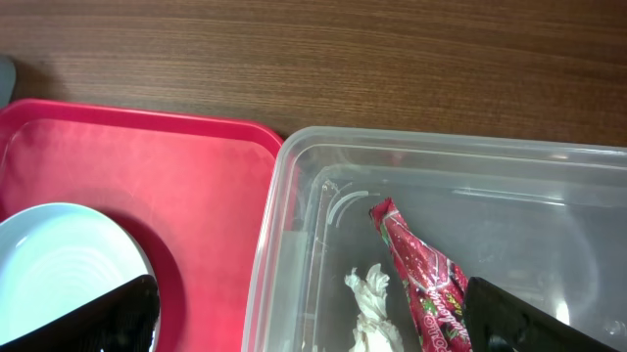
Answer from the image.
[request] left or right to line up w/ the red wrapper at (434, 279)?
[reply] right
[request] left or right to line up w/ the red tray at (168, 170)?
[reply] left
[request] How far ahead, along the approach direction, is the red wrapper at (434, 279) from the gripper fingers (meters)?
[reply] 0.093 m
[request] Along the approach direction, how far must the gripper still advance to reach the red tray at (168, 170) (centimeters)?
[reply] 17.6 cm
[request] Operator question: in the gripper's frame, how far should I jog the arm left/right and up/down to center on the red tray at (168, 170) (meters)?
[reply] 0.123 m to the left; 0.038 m down
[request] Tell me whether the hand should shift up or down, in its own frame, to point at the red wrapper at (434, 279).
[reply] down
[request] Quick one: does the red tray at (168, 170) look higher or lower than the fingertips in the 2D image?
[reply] higher
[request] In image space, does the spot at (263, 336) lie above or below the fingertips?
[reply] below
